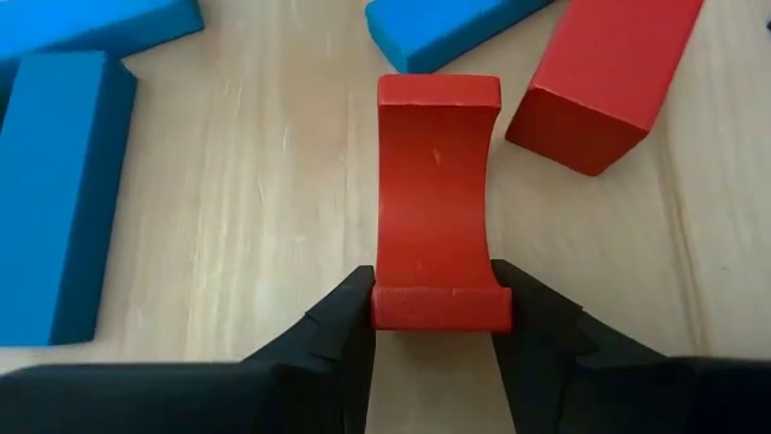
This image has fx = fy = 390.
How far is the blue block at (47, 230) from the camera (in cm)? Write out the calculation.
Physical span ~ 8.6 cm
Edge pixels: (28, 345), (77, 53)
Span in the image = sqrt((77 - 28)**2 + (345 - 53)**2) = 296 px
Distance from the camera = focal length * physical span / span in the image = 390 * 8.6 / 296 = 11.3 cm
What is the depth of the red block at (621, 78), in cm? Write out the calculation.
Physical span ~ 2.8 cm
Edge pixels: (549, 44), (664, 98)
Span in the image = sqrt((664 - 549)**2 + (98 - 44)**2) = 127 px
Distance from the camera = focal length * physical span / span in the image = 390 * 2.8 / 127 = 8.6 cm
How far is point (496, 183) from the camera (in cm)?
11.4
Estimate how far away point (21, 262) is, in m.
0.105
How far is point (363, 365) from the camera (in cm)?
8.2
